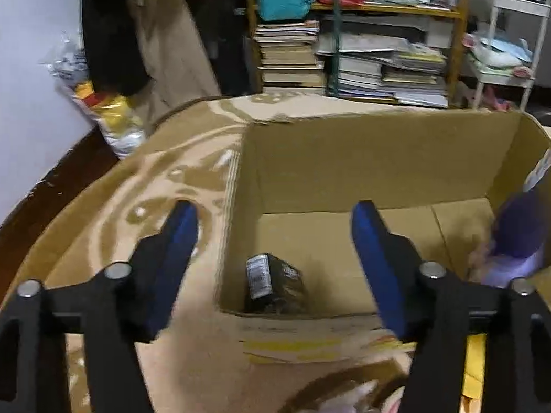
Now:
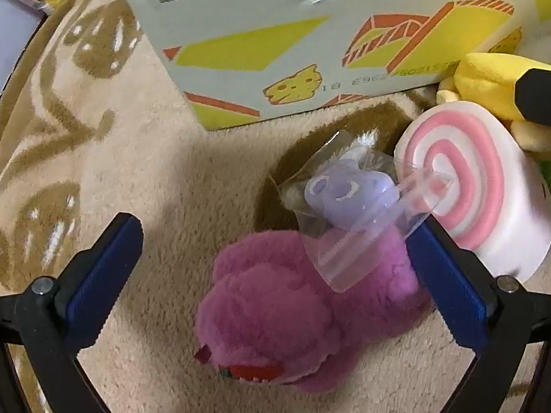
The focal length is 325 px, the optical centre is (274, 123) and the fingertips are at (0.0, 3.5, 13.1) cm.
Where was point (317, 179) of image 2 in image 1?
out of view
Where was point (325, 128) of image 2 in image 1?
[338, 374]
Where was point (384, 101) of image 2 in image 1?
[388, 358]
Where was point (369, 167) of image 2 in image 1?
[362, 411]
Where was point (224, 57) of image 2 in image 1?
[278, 347]
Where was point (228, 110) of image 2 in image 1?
[269, 359]
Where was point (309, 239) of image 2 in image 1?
out of view
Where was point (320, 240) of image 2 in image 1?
out of view
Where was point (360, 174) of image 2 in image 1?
out of view
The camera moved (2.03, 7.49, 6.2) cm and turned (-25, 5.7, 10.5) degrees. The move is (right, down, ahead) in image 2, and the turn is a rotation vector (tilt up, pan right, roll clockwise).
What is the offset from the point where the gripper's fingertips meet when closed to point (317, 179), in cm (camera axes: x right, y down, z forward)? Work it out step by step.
In image 1: out of view, so can't triangulate
Depth ≈ 14.7 cm
Right of the camera = (x - centre x) · depth / focal length = (317 - 274) · 14.7 / 325 = 1.9 cm
Down from the camera = (y - centre y) · depth / focal length = (179 - 123) · 14.7 / 325 = 2.5 cm
Offset = (right, down, depth) - fingertips = (1.9, 2.5, 14.7) - (0.0, 3.5, 13.1) = (1.9, -1.0, 1.6) cm
Between the fingers? no
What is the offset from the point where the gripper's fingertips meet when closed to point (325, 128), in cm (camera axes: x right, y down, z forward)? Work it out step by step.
In image 1: (338, 374)
Lens distortion: too large to triangulate
Depth ≈ 17.2 cm
Right of the camera = (x - centre x) · depth / focal length = (325 - 274) · 17.2 / 325 = 2.7 cm
Down from the camera = (y - centre y) · depth / focal length = (128 - 123) · 17.2 / 325 = 0.3 cm
Offset = (right, down, depth) - fingertips = (2.7, 0.3, 17.2) - (0.0, 3.5, 13.1) = (2.7, -3.2, 4.1) cm
Between the fingers? no
